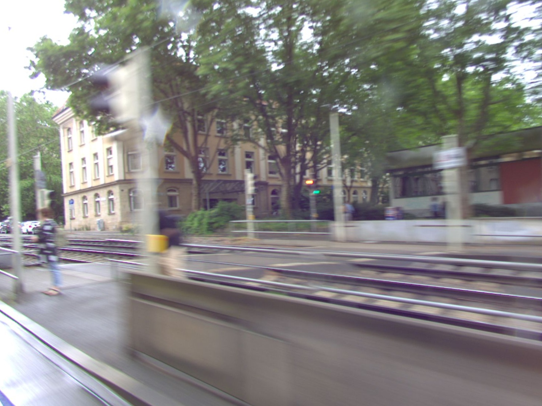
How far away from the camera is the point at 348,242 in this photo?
1448 centimetres

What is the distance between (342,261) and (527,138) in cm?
1715

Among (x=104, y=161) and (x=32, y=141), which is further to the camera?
(x=32, y=141)

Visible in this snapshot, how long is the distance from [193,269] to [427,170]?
20343 mm

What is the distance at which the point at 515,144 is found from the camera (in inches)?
790

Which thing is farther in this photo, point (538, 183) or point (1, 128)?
point (1, 128)

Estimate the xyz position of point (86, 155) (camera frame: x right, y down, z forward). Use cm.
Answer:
(-2012, -510, 4335)

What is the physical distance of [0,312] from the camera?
7.65 m

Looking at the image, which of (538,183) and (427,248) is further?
(538,183)

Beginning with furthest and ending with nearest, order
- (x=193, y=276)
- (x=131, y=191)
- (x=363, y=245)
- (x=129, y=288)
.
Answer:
(x=131, y=191) > (x=363, y=245) > (x=193, y=276) > (x=129, y=288)

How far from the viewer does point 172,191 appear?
3918cm

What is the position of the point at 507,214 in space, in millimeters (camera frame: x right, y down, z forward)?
(12958, 596, 19948)

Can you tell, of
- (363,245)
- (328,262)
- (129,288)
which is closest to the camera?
(129,288)

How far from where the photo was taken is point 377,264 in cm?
1040

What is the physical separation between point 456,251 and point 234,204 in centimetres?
3288

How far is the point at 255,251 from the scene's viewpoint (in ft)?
52.7

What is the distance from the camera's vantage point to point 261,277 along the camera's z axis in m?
9.56

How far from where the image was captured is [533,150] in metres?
20.8

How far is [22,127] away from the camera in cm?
6058

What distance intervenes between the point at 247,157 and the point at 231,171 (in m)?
3.09

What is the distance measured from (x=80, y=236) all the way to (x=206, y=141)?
59.1 ft

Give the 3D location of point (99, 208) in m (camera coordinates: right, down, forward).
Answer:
(-18.24, 0.63, 41.89)

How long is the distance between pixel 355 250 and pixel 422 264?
5280mm
